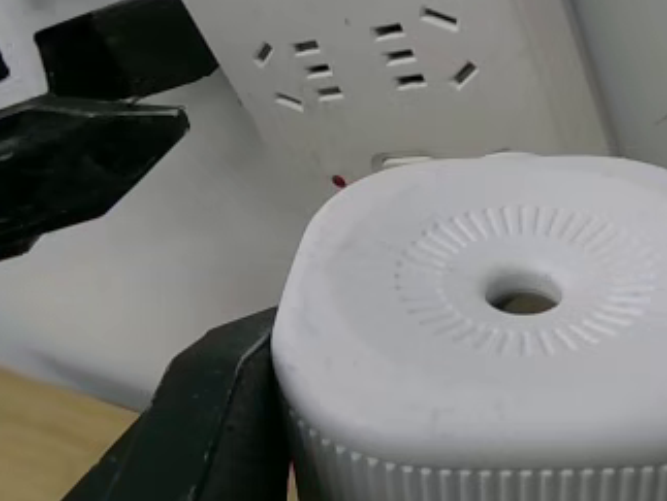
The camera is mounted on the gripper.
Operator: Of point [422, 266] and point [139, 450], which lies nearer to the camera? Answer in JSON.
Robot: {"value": "point [139, 450]"}
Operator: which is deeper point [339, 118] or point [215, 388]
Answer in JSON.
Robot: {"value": "point [339, 118]"}
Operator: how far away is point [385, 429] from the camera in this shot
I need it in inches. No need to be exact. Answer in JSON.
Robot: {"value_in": 3}
